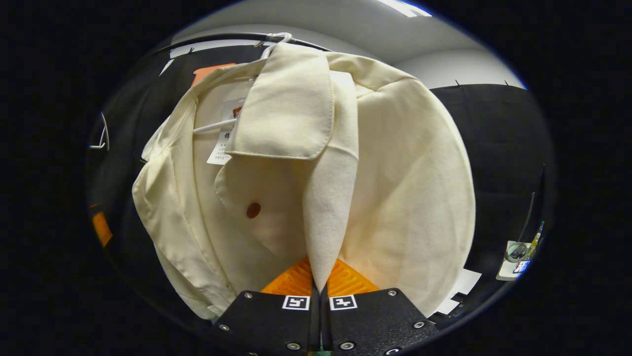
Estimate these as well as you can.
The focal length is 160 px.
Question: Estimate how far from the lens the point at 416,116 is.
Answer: It's about 100 mm away.

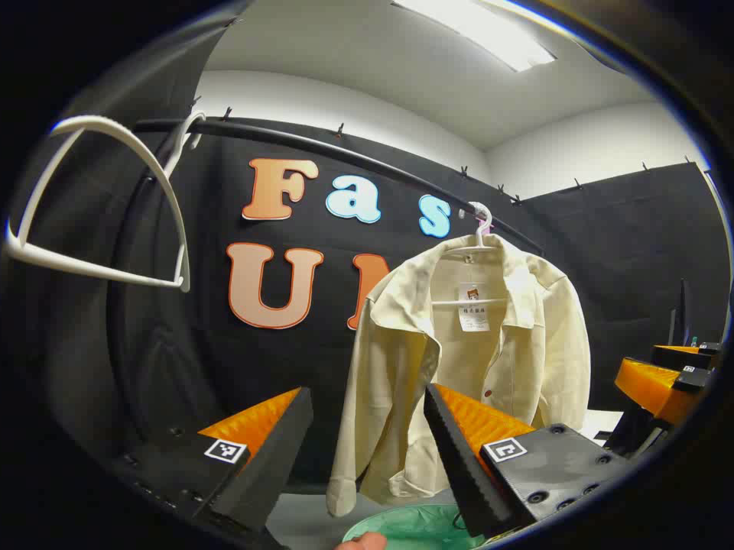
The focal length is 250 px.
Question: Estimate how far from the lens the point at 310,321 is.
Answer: It's about 801 mm away.

